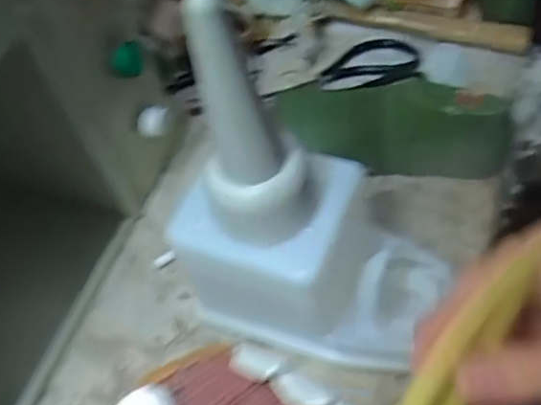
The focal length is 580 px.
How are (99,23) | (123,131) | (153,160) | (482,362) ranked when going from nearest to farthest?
(482,362)
(99,23)
(123,131)
(153,160)

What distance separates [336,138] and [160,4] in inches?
10.25

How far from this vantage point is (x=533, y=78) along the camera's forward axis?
0.566m

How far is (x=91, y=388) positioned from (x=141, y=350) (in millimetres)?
45

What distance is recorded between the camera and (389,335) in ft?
1.342

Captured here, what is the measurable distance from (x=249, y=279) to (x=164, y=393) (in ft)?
0.574

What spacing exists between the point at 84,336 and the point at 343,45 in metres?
0.374

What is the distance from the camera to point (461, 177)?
49.6 centimetres

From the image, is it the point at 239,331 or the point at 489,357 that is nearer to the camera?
the point at 489,357

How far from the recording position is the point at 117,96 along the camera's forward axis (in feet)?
1.477

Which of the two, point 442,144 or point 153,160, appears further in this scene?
point 153,160

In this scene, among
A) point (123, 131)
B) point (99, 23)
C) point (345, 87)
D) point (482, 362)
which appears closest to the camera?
point (482, 362)

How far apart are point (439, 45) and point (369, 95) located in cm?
14.8

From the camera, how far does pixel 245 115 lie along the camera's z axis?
0.323 metres

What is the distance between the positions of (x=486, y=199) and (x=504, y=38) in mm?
184

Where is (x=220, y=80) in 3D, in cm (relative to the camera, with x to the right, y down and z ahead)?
(-2.6, -6.4, 30.7)

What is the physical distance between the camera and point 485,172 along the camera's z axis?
0.487 m

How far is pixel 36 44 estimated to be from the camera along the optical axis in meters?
0.383

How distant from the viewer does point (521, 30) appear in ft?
1.839

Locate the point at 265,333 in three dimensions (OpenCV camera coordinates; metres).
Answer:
(-0.004, 0.100, 0.442)

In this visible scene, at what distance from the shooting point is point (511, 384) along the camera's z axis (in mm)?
223

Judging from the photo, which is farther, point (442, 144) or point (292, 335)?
point (442, 144)

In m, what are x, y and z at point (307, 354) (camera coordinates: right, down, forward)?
(0.028, 0.112, 0.427)
